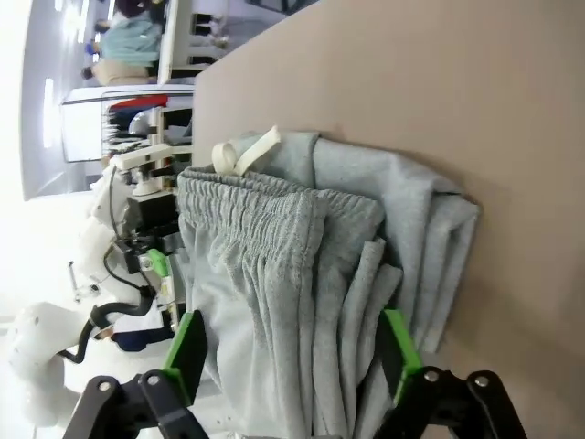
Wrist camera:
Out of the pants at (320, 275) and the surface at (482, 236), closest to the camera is the surface at (482, 236).
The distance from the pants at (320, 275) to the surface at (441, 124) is 4 inches.
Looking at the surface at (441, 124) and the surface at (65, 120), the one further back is the surface at (65, 120).
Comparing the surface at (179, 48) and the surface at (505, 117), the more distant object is the surface at (179, 48).
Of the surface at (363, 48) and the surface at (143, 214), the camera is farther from the surface at (143, 214).
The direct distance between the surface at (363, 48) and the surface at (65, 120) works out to 197 inches.
